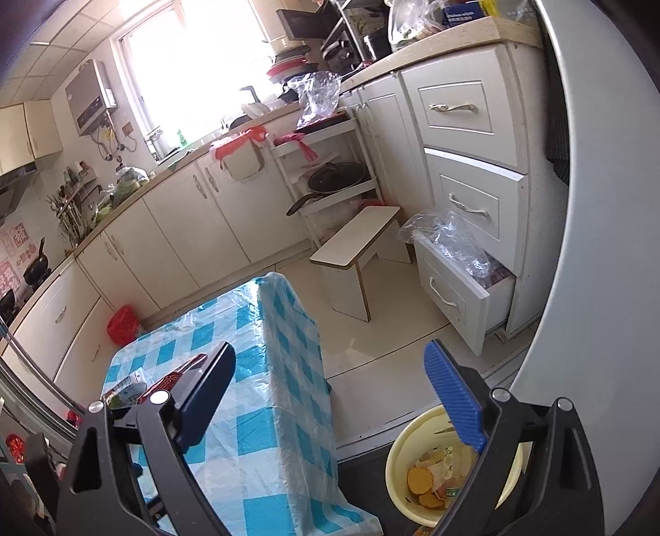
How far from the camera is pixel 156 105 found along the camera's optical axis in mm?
1198

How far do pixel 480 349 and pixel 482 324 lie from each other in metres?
0.100

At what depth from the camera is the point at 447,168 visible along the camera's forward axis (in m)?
0.506

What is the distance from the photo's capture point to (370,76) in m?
0.573

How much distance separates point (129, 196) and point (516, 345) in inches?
71.10

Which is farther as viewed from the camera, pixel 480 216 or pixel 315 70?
pixel 315 70

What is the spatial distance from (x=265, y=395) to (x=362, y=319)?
637 millimetres

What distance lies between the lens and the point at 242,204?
1.183 meters

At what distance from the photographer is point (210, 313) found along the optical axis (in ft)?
1.569

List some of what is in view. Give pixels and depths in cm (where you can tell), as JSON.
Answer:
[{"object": "small wooden stool", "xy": [355, 252], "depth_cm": 77.9}, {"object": "white fridge", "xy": [598, 289]}, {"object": "red bag", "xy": [122, 326], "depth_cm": 114.1}, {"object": "bin", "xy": [413, 462], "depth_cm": 40.9}]

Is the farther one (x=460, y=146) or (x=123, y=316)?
(x=123, y=316)

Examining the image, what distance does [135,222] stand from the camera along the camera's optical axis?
107.1 cm

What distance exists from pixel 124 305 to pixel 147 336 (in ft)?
4.024

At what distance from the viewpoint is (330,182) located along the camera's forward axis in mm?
1049

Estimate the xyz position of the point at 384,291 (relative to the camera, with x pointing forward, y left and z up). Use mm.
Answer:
(970, -210, -57)

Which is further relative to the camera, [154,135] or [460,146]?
[154,135]

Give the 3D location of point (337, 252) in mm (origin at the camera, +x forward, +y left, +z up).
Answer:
(808, -23, 78)

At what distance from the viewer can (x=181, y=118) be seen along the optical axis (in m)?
1.287
